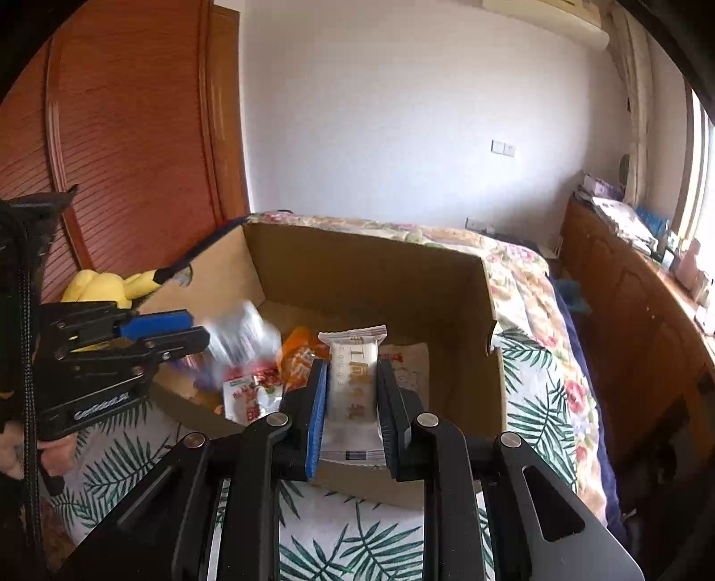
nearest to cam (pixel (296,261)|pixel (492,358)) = pixel (492,358)
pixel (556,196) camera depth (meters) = 1.47
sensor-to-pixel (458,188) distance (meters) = 1.72
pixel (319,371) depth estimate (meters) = 0.11
